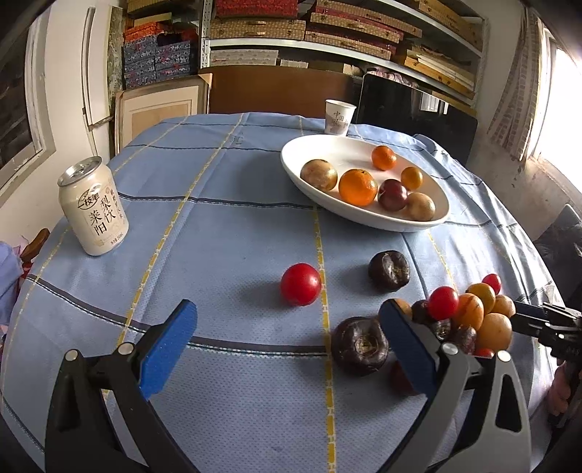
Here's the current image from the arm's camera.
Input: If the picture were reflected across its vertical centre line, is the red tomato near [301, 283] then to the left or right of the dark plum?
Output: Right.
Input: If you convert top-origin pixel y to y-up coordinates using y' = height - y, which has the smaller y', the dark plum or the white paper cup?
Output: The dark plum.
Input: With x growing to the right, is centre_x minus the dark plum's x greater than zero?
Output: No.
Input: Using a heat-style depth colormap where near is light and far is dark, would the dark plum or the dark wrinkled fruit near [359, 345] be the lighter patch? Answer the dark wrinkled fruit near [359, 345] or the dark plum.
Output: The dark wrinkled fruit.
